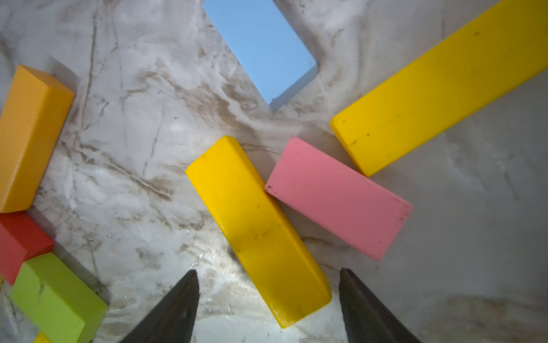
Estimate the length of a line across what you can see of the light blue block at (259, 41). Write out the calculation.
True size ≈ 2.8 cm
Edges: (236, 58), (287, 22)
Apparent size = sqrt((287 - 236)^2 + (58 - 22)^2) = 62 px
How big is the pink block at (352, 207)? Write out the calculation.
True size ≈ 5.9 cm
Edges: (277, 163), (396, 234)
Apparent size = sqrt((396 - 277)^2 + (234 - 163)^2) = 139 px
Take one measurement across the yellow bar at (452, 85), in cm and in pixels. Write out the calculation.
True size ≈ 2.9 cm
Edges: (431, 50), (470, 114)
Apparent size = sqrt((470 - 431)^2 + (114 - 50)^2) = 75 px
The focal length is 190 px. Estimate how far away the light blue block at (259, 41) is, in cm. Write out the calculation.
Depth = focal length * true size / apparent size = 190 * 2.8 / 62 = 8.6 cm
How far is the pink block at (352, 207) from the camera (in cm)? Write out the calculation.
Depth = focal length * true size / apparent size = 190 * 5.9 / 139 = 8.1 cm
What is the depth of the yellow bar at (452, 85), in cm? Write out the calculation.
Depth = focal length * true size / apparent size = 190 * 2.9 / 75 = 7.3 cm
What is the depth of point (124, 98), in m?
0.125
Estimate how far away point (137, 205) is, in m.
0.126
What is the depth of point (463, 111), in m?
0.077
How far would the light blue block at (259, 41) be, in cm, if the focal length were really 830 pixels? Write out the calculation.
Depth = focal length * true size / apparent size = 830 * 2.8 / 62 = 37.5 cm
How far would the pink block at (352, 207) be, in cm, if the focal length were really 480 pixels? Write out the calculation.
Depth = focal length * true size / apparent size = 480 * 5.9 / 139 = 20.4 cm
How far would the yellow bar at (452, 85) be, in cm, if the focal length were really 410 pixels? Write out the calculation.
Depth = focal length * true size / apparent size = 410 * 2.9 / 75 = 15.9 cm
